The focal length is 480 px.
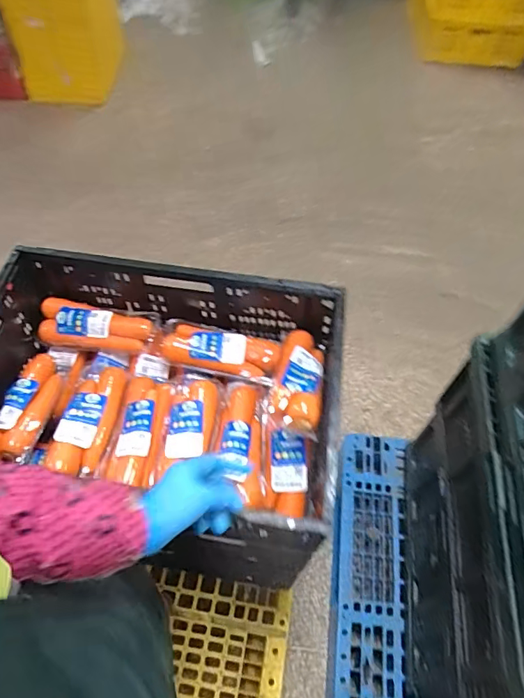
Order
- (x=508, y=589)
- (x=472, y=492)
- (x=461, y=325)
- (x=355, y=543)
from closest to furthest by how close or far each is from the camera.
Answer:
(x=508, y=589) → (x=472, y=492) → (x=355, y=543) → (x=461, y=325)

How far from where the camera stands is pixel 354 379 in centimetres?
165.1

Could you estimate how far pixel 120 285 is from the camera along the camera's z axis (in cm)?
89.6

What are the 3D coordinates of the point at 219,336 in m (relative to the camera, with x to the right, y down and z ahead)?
(-0.077, -0.022, 0.880)

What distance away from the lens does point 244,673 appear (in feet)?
3.739

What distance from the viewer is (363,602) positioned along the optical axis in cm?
119.6

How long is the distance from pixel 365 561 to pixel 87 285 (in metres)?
0.986

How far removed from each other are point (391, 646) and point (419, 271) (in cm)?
128.9

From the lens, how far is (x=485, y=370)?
0.897 meters

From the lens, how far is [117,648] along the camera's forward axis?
495 mm

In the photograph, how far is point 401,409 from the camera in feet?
5.225

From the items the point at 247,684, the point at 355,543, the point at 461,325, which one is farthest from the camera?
the point at 461,325

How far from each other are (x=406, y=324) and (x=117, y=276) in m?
1.236

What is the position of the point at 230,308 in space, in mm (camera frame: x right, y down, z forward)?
(-59, -76, 893)

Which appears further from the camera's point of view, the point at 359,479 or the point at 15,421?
the point at 359,479

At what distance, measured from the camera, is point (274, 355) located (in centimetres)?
88.0

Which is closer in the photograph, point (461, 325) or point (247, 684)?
point (247, 684)

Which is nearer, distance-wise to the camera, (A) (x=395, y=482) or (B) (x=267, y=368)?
(B) (x=267, y=368)

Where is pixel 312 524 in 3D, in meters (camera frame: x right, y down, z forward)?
(0.065, 0.228, 0.623)

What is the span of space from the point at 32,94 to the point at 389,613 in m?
2.433

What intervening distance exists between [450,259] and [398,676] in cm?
140.3

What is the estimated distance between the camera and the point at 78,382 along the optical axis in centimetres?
86.8

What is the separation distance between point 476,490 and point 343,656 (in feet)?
1.870
